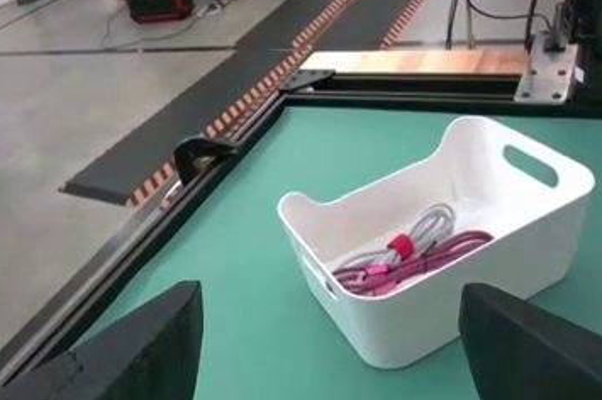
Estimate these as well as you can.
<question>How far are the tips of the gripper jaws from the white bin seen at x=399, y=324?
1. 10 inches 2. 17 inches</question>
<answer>1</answer>
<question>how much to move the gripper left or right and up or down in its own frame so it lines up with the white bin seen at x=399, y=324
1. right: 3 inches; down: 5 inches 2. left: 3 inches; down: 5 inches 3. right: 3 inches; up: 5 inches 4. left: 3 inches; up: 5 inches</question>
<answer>1</answer>
